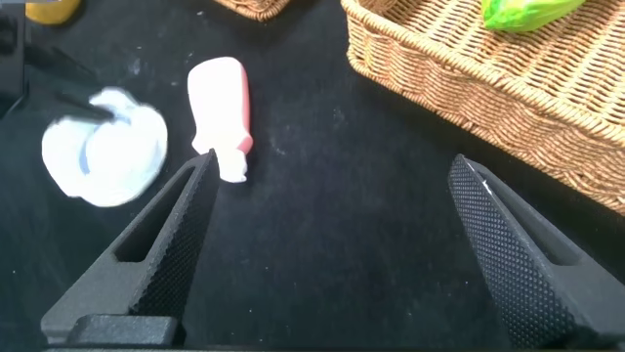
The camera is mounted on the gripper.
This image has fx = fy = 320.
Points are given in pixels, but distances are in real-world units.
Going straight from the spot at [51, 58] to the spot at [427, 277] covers 14 in.
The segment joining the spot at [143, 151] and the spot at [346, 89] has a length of 7 in.
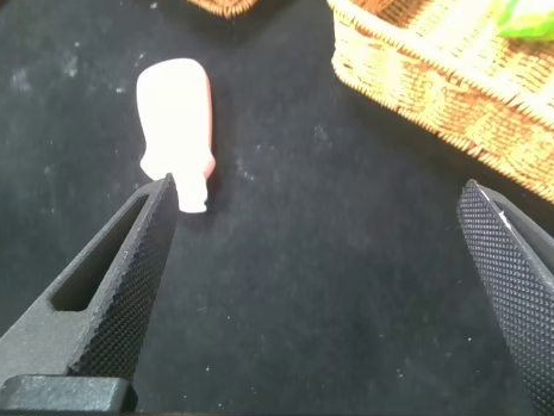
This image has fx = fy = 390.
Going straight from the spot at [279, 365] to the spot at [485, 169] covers 7 in.
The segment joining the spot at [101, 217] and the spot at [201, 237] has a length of 3 in.
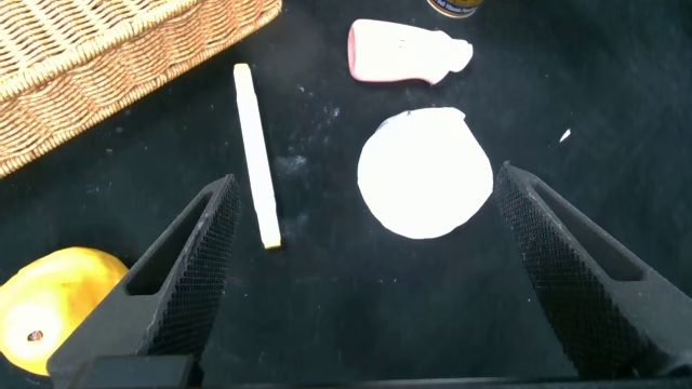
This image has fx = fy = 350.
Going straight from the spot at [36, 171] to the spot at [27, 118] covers 2 in.
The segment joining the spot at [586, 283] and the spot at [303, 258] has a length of 8 in.
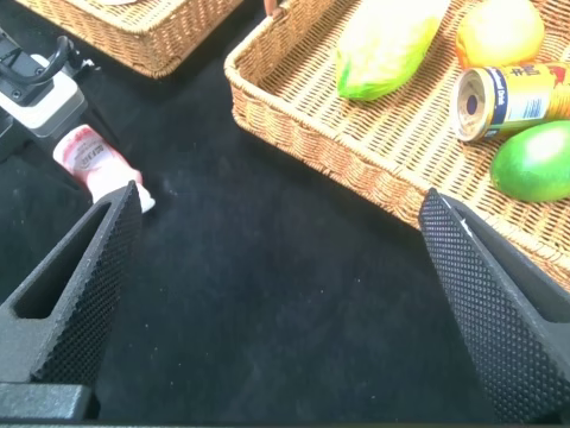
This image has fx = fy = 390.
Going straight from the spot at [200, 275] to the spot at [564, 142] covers 13 in.
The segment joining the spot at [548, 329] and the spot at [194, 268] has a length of 12 in.
